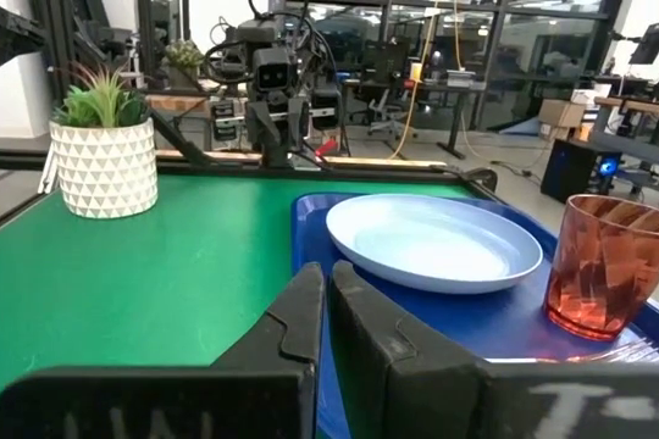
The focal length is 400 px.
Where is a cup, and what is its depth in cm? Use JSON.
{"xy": [622, 238], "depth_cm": 32.1}
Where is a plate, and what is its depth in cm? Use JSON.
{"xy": [431, 243], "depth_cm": 51.7}
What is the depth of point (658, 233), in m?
0.309
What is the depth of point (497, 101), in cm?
483.6
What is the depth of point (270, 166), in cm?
75.5
